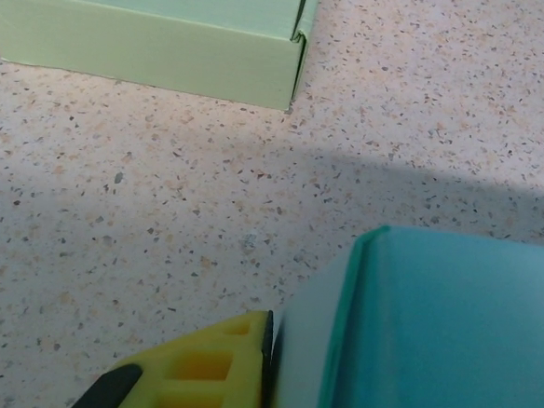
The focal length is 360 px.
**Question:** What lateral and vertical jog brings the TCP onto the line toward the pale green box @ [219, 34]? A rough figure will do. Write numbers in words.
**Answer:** Three centimetres to the left, then six centimetres up

